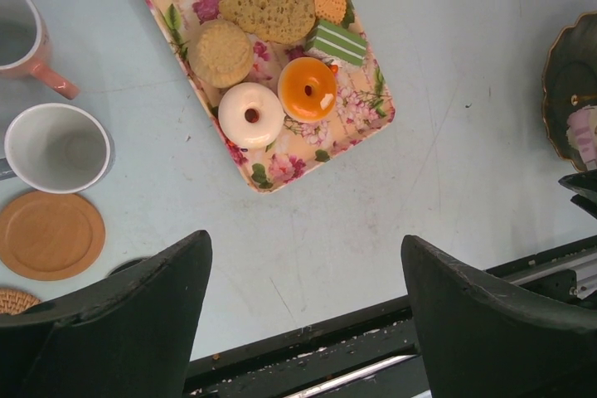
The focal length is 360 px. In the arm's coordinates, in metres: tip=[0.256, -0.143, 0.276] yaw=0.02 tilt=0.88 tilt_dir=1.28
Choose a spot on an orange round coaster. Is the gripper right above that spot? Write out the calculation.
Orange round coaster: pixel (49, 225)
Where the gripper would land: (223, 203)
Offset right in the image: about -0.165 m
Offset up in the image: about -0.016 m
Image right, in the arm's axes = (cos(yaw), sin(yaw)) = (cos(0.02), sin(0.02)) = (1.000, 0.020)
Image up, in the arm's axes = (-sin(yaw), cos(yaw)) = (-0.020, 1.000)
Move = offset right * image right + offset up * image up = -0.165 * (1.000, 0.020) + (-0.016) * (-0.020, 1.000) = (-0.165, -0.019) m
Target = tip + move = (0.256, -0.143) + (-0.165, -0.019) = (0.091, -0.162) m
Length of the move = sqrt((-0.165)^2 + (-0.019)^2) = 0.166 m
Lined up (within 0.02 m)? 0.166 >= 0.02, so no
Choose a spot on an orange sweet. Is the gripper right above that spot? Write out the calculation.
Orange sweet: pixel (308, 79)
Where the gripper would land: (223, 203)
Offset right in the image: about 0.087 m
Offset up in the image: about 0.136 m
Image right, in the arm's axes = (cos(yaw), sin(yaw)) = (cos(0.02), sin(0.02)) = (1.000, 0.020)
Image up, in the arm's axes = (-sin(yaw), cos(yaw)) = (-0.020, 1.000)
Move = offset right * image right + offset up * image up = 0.087 * (1.000, 0.020) + 0.136 * (-0.020, 1.000) = (0.084, 0.138) m
Target = tip + move = (0.256, -0.143) + (0.084, 0.138) = (0.340, -0.005) m
Length of the move = sqrt(0.084^2 + 0.138^2) = 0.162 m
Lined up (within 0.02 m)? 0.162 >= 0.02, so no
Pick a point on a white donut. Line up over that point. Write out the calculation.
White donut: pixel (249, 95)
Where the gripper would land: (223, 203)
Offset right in the image: about 0.022 m
Offset up in the image: about 0.114 m
Image right, in the arm's axes = (cos(yaw), sin(yaw)) = (cos(0.02), sin(0.02)) = (1.000, 0.020)
Image up, in the arm's axes = (-sin(yaw), cos(yaw)) = (-0.020, 1.000)
Move = offset right * image right + offset up * image up = 0.022 * (1.000, 0.020) + 0.114 * (-0.020, 1.000) = (0.020, 0.114) m
Target = tip + move = (0.256, -0.143) + (0.020, 0.114) = (0.276, -0.029) m
Length of the move = sqrt(0.020^2 + 0.114^2) = 0.116 m
Lined up before the move (within 0.02 m)? 0.116 >= 0.02, so no
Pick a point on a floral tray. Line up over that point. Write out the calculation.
Floral tray: pixel (310, 143)
Where the gripper would land: (223, 203)
Offset right in the image: about 0.102 m
Offset up in the image: about 0.071 m
Image right, in the arm's axes = (cos(yaw), sin(yaw)) = (cos(0.02), sin(0.02)) = (1.000, 0.020)
Image up, in the arm's axes = (-sin(yaw), cos(yaw)) = (-0.020, 1.000)
Move = offset right * image right + offset up * image up = 0.102 * (1.000, 0.020) + 0.071 * (-0.020, 1.000) = (0.101, 0.073) m
Target = tip + move = (0.256, -0.143) + (0.101, 0.073) = (0.357, -0.070) m
Length of the move = sqrt(0.101^2 + 0.073^2) = 0.125 m
Lined up before the move (within 0.02 m)? 0.125 >= 0.02, so no
